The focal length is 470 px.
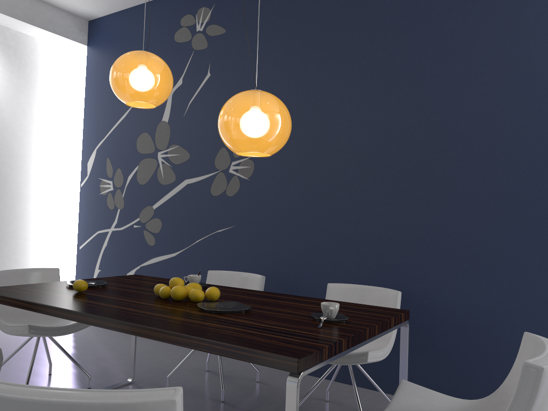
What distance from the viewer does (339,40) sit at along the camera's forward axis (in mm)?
3777

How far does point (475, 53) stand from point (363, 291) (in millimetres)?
1776

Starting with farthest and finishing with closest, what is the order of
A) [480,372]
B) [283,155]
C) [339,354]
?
[283,155] > [480,372] > [339,354]

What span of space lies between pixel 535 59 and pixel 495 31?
12.7 inches

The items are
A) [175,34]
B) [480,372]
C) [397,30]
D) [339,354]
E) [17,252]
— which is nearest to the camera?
[339,354]

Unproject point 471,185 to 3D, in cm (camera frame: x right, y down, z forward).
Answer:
(132, -13, 318)

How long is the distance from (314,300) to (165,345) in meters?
2.41

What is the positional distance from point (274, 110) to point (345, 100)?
1700mm

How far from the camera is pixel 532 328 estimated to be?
2.95 meters

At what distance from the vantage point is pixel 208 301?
8.09 ft

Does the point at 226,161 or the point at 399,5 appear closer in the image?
the point at 399,5

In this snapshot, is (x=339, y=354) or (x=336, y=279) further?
(x=336, y=279)

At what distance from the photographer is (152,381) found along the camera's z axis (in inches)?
138

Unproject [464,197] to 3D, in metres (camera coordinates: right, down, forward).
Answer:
(1.28, -0.05, 3.20)

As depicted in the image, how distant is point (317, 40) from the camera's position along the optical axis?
389 cm

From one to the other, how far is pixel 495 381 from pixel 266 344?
83.7 inches

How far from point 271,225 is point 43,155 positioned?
3.07 m

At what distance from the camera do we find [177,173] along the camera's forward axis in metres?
4.67

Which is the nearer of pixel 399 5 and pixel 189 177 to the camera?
pixel 399 5

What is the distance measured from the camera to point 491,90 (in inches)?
124

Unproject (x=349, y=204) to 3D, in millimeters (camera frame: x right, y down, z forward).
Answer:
(583, -10, 3657)

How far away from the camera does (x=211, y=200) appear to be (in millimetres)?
4415

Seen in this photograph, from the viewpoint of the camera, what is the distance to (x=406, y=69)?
11.4 feet
